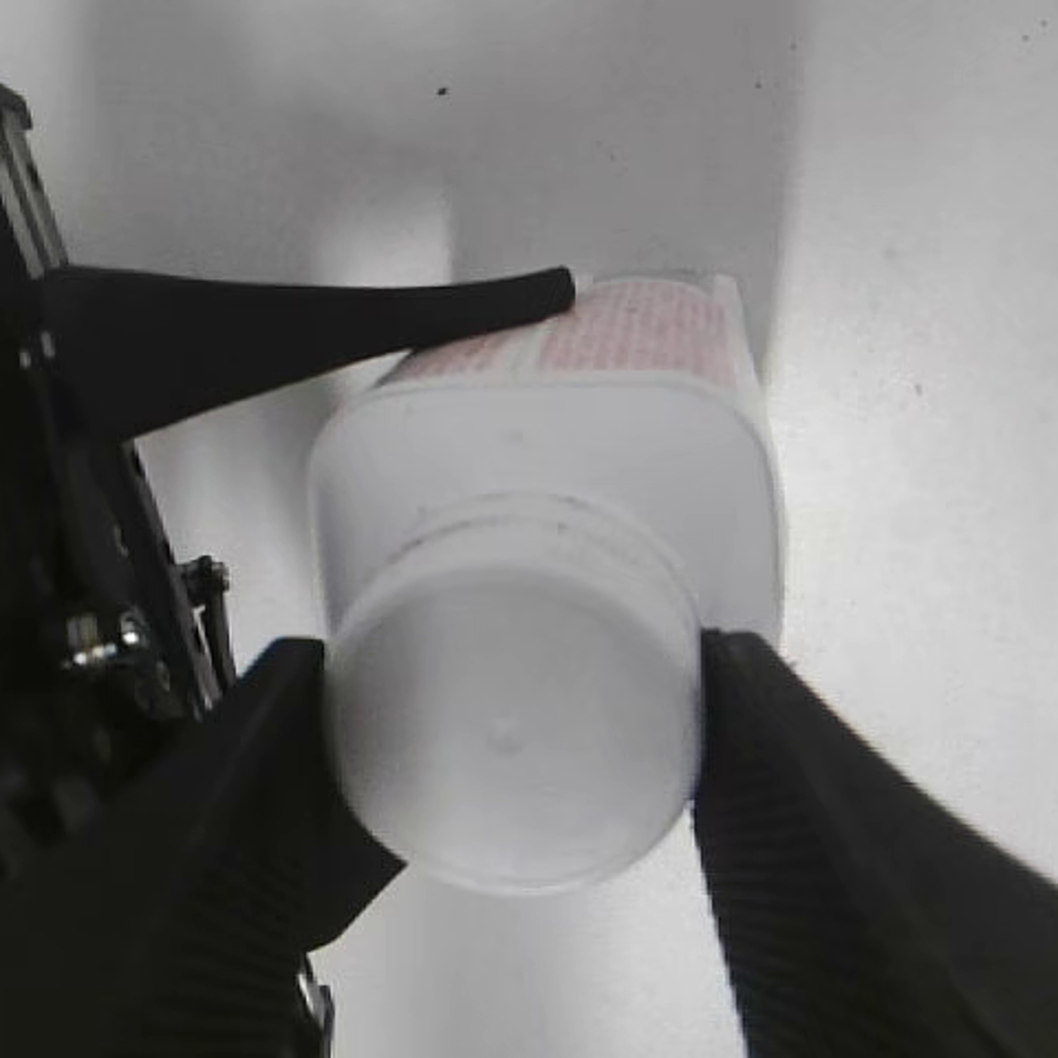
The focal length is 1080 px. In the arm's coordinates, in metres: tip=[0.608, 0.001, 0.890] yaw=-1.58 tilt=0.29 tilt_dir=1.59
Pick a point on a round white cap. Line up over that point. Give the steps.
Round white cap: at (512, 739)
Where the gripper would land: (517, 715)
Gap right in the image ≈ 0.004 m
Gap up in the image ≈ 0.007 m (measured parallel to the ground, though from here the point appears below the landing spot)
Image right, in the arm's axes = (cos(yaw), sin(yaw)) = (cos(-1.58), sin(-1.58)) = (-0.009, -1.000)
Image up, in the arm's axes = (-sin(yaw), cos(yaw)) = (1.000, -0.009)
Move = gap right × image right + gap up × image up = 0.004 × (-0.009, -1.000) + 0.007 × (1.000, -0.009) = (0.007, -0.004) m
Goal = tip + move = (0.608, 0.001) + (0.007, -0.004) = (0.615, -0.003) m
Length of the move = √(0.007² + (-0.004)²) = 0.008 m
Lined up before moving (within 0.02 m)? 0.008 < 0.02, so yes
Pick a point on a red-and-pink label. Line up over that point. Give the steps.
Red-and-pink label: at (631, 336)
Where the gripper would land: (517, 715)
Gap right in the image ≈ 0.006 m
Gap up in the image ≈ 0.033 m
Image right, in the arm's axes = (cos(yaw), sin(yaw)) = (cos(-1.58), sin(-1.58)) = (-0.009, -1.000)
Image up, in the arm's axes = (-sin(yaw), cos(yaw)) = (1.000, -0.009)
Move = gap right × image right + gap up × image up = 0.006 × (-0.009, -1.000) + 0.033 × (1.000, -0.009) = (0.033, -0.006) m
Goal = tip + move = (0.608, 0.001) + (0.033, -0.006) = (0.641, -0.005) m
Length of the move = √(0.033² + (-0.006)²) = 0.034 m
Lined up before moving (within 0.02 m)? 0.034 ≥ 0.02, so no
